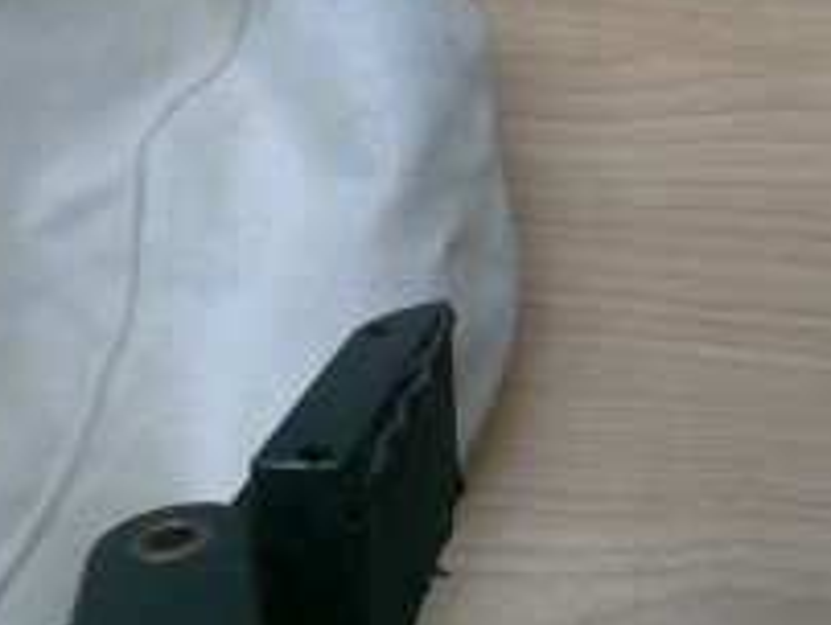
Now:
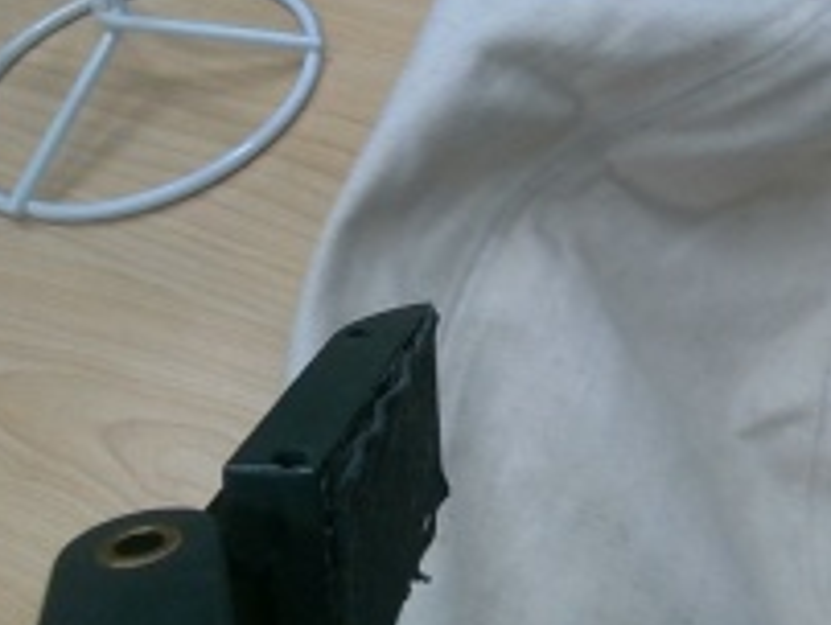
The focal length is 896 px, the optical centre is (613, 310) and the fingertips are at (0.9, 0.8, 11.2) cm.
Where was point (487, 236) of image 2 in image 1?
out of view
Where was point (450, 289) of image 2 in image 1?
out of view
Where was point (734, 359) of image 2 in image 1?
[29, 146]
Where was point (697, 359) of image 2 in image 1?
out of view
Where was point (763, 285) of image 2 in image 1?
[65, 43]
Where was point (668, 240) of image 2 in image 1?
out of view
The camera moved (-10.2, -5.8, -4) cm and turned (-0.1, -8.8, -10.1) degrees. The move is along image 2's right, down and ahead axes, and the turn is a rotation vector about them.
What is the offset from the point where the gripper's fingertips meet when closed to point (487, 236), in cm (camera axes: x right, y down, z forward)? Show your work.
In image 1: out of view, so can't triangulate
Depth ≈ 17.7 cm
Right of the camera = (x - centre x) * depth / focal length = (487 - 613) * 17.7 / 896 = -2.5 cm
Down from the camera = (y - centre y) * depth / focal length = (236 - 310) * 17.7 / 896 = -1.5 cm
From the fingertips = (right, down, depth) - fingertips = (-2.5, -1.5, 17.7) - (0.9, 0.8, 11.2) = (-3.4, -2.3, 6.5) cm
Would closing now pinch that exact spot? no
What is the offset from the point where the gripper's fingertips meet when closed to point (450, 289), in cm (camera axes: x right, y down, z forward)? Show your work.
In image 1: out of view, so can't triangulate
Depth ≈ 17.5 cm
Right of the camera = (x - centre x) * depth / focal length = (450 - 613) * 17.5 / 896 = -3.2 cm
Down from the camera = (y - centre y) * depth / focal length = (289 - 310) * 17.5 / 896 = -0.4 cm
From the fingertips = (right, down, depth) - fingertips = (-3.2, -0.4, 17.5) - (0.9, 0.8, 11.2) = (-4.1, -1.2, 6.3) cm
Would closing now pinch that exact spot? no
